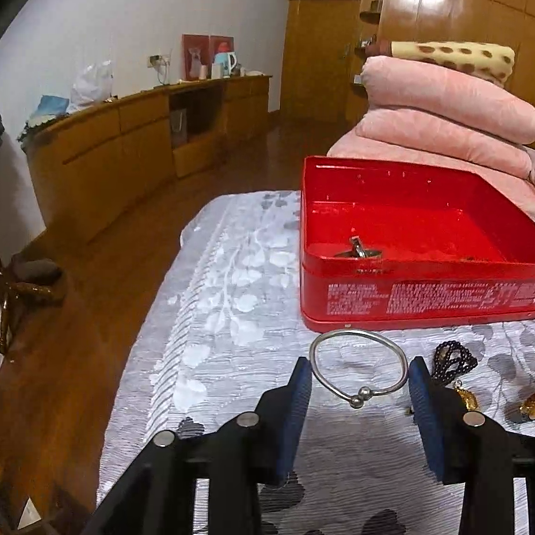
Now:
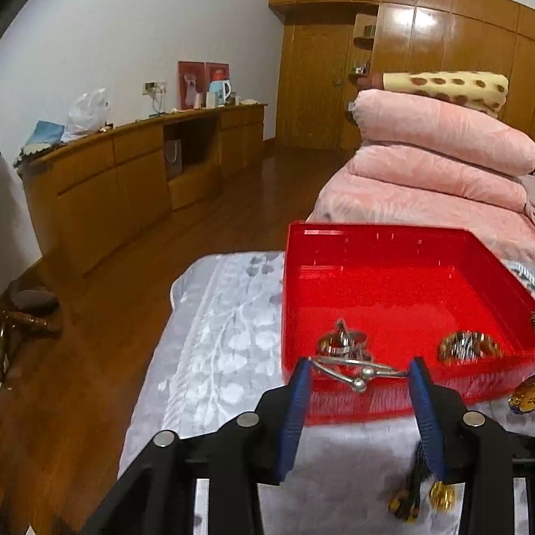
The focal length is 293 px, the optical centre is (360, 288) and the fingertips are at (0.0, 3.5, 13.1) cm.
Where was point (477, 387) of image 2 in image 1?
[491, 298]
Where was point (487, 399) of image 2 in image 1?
[499, 314]
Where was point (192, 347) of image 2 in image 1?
[205, 265]
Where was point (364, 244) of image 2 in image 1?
[377, 181]
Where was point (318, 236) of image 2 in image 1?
[334, 170]
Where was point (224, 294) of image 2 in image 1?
[238, 222]
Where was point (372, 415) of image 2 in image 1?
[389, 319]
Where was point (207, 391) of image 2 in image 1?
[220, 301]
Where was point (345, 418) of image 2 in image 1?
[359, 320]
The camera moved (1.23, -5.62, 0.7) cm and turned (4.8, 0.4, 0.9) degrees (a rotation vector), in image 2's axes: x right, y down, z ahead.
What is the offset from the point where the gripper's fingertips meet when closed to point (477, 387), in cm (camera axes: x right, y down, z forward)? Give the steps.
In image 1: (491, 298)
Lens distortion: too large to triangulate
Estimated depth ≈ 21.7 cm
Right of the camera ≈ 9.6 cm
Down from the camera ≈ 8.1 cm
From the fingertips = (right, down, depth) - fingertips = (9.6, 8.1, 21.7) - (0.0, 3.5, 13.1) = (9.6, 4.6, 8.6) cm
Would the fingertips close on that exact spot? no
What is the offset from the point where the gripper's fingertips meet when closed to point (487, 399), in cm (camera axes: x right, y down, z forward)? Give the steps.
In image 1: (499, 314)
Lens distortion: too large to triangulate
Estimated depth ≈ 23.8 cm
Right of the camera ≈ 11.7 cm
Down from the camera ≈ 10.2 cm
From the fingertips = (right, down, depth) - fingertips = (11.7, 10.2, 23.8) - (0.0, 3.5, 13.1) = (11.7, 6.7, 10.7) cm
Would the fingertips close on that exact spot? no
